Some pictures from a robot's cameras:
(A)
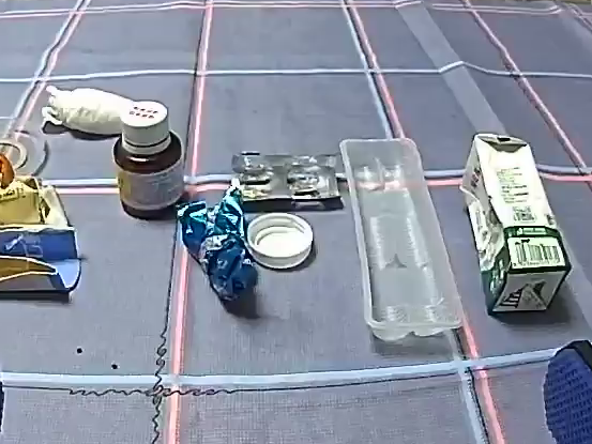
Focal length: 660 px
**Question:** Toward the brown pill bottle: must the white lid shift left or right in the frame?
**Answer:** left

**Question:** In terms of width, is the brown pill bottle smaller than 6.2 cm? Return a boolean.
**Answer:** true

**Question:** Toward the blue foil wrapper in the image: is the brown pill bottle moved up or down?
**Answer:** down

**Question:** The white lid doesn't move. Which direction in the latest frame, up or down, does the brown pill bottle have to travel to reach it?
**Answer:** down

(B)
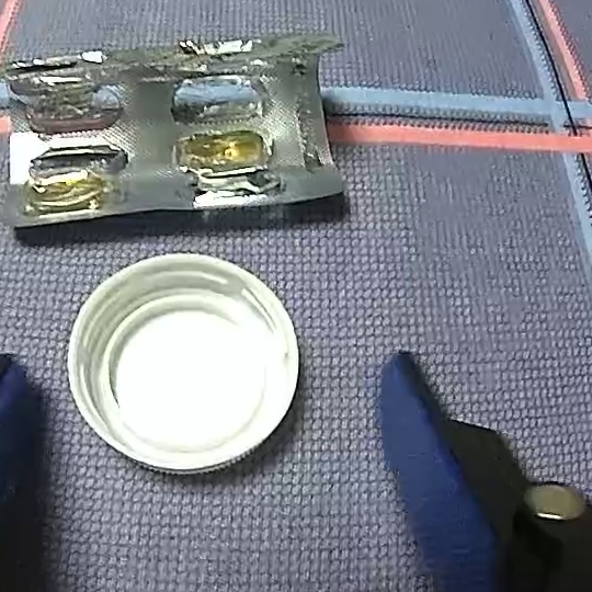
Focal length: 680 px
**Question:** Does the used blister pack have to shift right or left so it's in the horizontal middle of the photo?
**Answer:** right

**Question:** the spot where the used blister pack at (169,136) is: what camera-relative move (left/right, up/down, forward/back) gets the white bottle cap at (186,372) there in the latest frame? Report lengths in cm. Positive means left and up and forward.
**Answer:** +0.5, +4.6, +3.2

